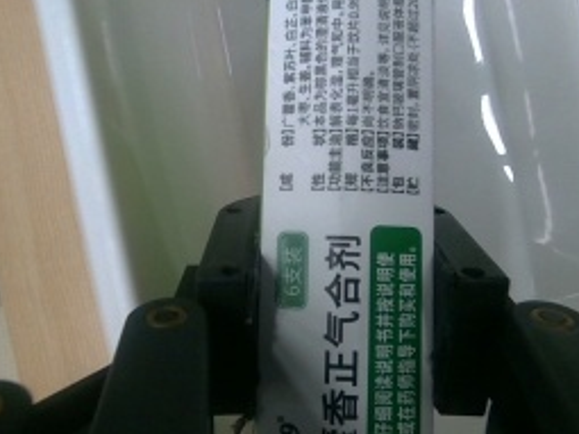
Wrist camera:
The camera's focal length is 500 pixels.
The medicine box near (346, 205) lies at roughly 8.2 cm from the camera.
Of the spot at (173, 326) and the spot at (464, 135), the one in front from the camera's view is the spot at (173, 326).
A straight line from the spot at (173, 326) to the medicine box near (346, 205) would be 3.3 cm long.
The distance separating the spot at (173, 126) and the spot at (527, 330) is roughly 17.9 cm.
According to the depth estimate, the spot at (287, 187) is 8.2 cm from the camera.
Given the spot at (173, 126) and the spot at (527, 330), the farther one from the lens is the spot at (173, 126).
